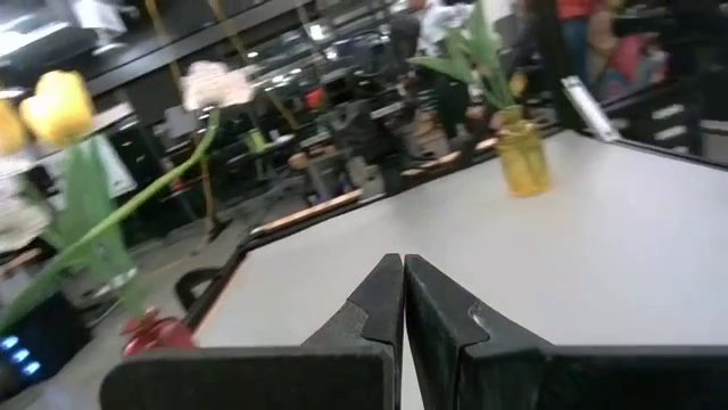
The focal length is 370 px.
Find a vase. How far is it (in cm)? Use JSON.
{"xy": [519, 146], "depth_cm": 52.6}
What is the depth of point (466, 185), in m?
0.670
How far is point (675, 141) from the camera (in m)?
0.721
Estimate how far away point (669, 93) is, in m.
0.688
